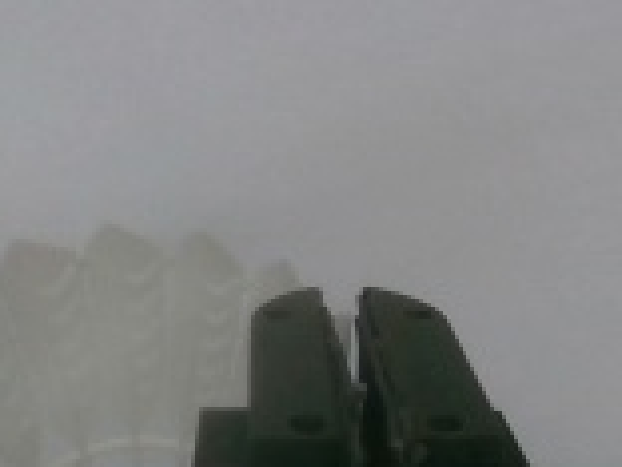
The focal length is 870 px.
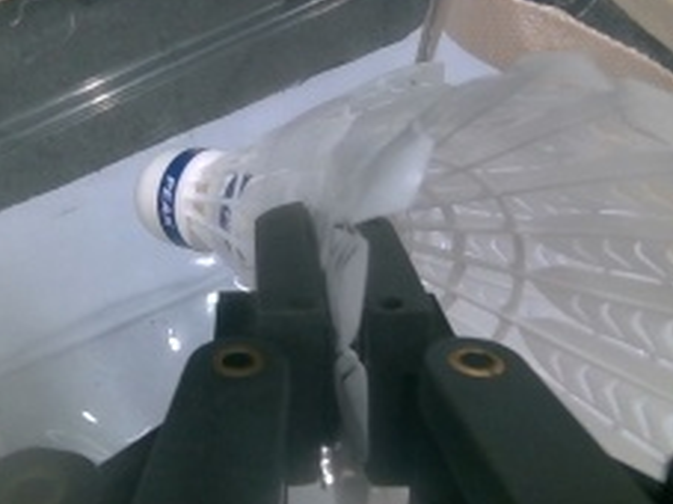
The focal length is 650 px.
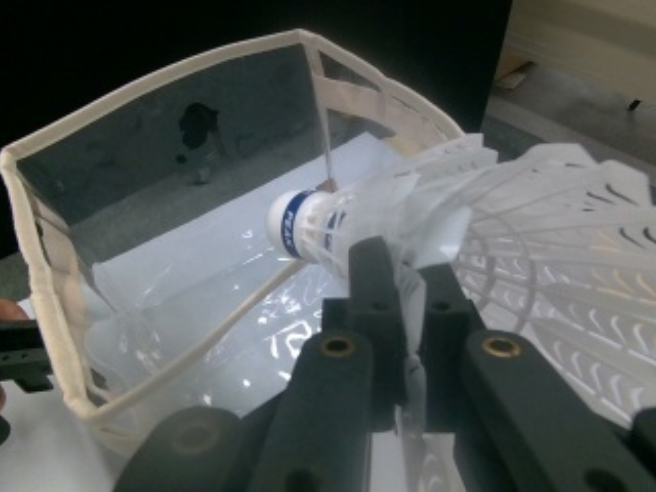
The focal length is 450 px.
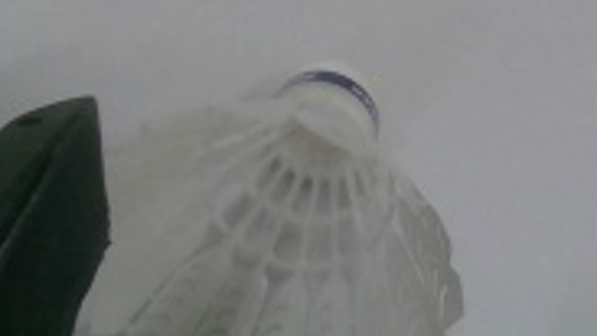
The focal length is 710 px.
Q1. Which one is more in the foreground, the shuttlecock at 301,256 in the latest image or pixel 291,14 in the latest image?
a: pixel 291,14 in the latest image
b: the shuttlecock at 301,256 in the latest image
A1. b

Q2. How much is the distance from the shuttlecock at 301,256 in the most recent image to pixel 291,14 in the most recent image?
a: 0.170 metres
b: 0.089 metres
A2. b

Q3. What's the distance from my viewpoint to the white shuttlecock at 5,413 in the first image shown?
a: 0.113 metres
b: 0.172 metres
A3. b

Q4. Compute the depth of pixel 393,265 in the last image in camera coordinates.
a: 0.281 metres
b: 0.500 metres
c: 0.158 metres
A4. c

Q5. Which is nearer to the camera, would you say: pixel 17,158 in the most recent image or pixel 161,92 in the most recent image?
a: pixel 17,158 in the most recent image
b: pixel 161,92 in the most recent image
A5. a

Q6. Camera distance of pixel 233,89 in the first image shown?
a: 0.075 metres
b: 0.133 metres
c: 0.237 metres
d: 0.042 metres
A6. c

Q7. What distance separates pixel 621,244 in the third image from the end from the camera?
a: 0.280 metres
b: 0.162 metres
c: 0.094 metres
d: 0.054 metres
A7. b

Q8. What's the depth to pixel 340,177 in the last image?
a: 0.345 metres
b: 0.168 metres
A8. b

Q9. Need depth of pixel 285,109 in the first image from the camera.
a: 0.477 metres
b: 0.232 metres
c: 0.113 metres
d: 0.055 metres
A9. b

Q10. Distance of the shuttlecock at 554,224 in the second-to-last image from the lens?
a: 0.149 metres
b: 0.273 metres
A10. a

